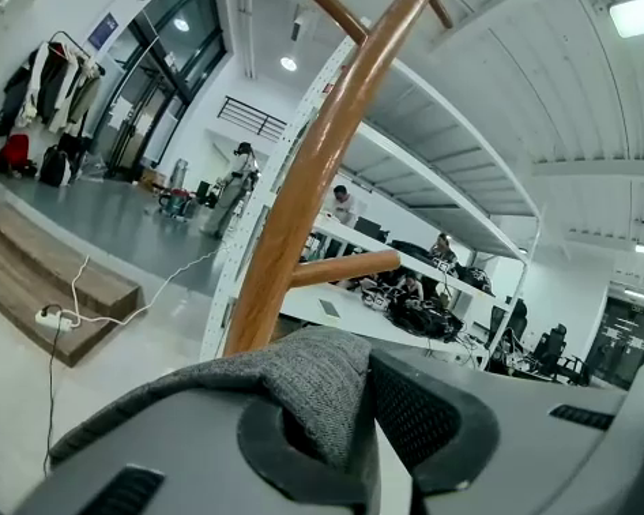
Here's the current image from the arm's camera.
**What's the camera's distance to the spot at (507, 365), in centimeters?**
123.3cm

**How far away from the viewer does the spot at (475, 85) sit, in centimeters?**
120.7cm

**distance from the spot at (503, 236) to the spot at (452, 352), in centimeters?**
82.6cm

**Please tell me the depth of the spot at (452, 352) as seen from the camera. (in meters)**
1.074m

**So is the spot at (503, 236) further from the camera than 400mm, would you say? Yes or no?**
yes

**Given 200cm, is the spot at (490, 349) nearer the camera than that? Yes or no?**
yes

